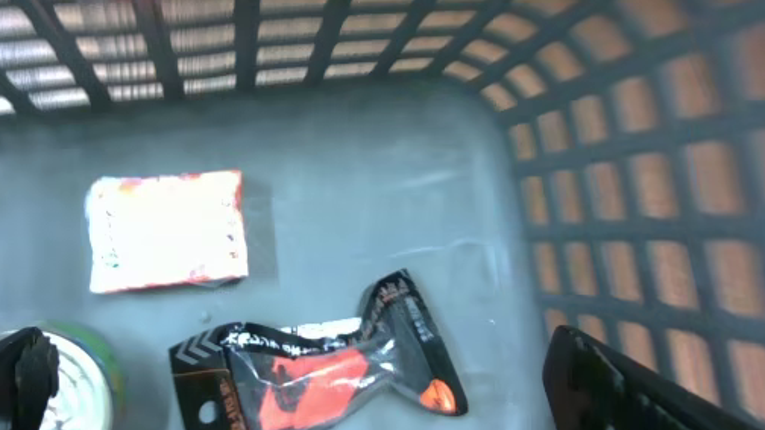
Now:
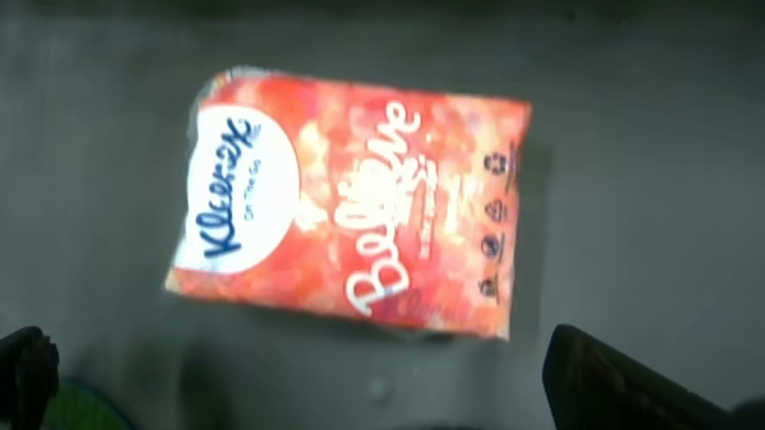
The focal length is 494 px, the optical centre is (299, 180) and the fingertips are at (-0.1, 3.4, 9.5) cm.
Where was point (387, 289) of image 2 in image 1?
[190, 266]
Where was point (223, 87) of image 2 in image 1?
[99, 190]
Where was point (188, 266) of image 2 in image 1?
[100, 278]
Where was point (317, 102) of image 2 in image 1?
[144, 190]
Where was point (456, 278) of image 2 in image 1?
[218, 255]
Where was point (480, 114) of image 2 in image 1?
[216, 182]
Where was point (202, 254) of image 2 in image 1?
[106, 272]
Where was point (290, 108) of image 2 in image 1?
[132, 195]
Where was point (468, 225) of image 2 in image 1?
[220, 231]
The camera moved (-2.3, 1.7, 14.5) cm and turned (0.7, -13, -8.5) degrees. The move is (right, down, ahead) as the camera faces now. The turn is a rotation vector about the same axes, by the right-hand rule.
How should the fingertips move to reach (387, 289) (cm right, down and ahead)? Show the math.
Match in image 1: (190, 266)
Lens distortion: small
Without the rotation = (190, 266) rotated by (-0.7, 13, 8.5) degrees = (292, 261)
Parallax in x = 292 − 387 = -95 px
Pixels from centre = 292 − 299 = -7 px
Depth = (focal length × move right − pixels from centre × move ahead) / parallax = (494 × (-2.3) − (-7) × 14.5) / (-95) = (-1136.2 − (-101.5)) / (-95) = -1034.7 / (-95) = 10.9 cm
Right of the camera = (x − centre x) × depth / focal length = (387 − 299) × 10.9 / 494 = 1.9 cm
Down from the camera = (y − centre y) × depth / focal length = (289 − 180) × 10.9 / 494 = 2.4 cm
Offset = (right, down, depth) − fingertips = (1.9, 2.4, 10.9) − (-0.1, 3.4, 9.5) = (2.0, -1.0, 1.4) cm
Between the fingers? no
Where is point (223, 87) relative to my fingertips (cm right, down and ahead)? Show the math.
Match in image 1: (99, 190)
Lens distortion: small
Without the rotation = (99, 190) rotated by (-0.7, 13, 8.5) degrees = (220, 175)
Parallax in y = 175 − 87 = 88 px
Pixels from centre = 175 − 180 = -5 px
Depth = (focal length × move down − pixels from centre × move ahead) / parallax = (494 × 1.7 − (-5) × 14.5) / 88 = (839.8 − (-72.5)) / 88 = 912.3 / 88 = 10.4 cm
Right of the camera = (x − centre x) × depth / focal length = (223 − 299) × 10.4 / 494 = -1.6 cm
Down from the camera = (y − centre y) × depth / focal length = (87 − 180) × 10.4 / 494 = -2.0 cm
Offset = (right, down, depth) − fingertips = (-1.6, -2.0, 10.4) − (-0.1, 3.4, 9.5) = (-1.5, -5.4, 0.9) cm
Between the fingers? no
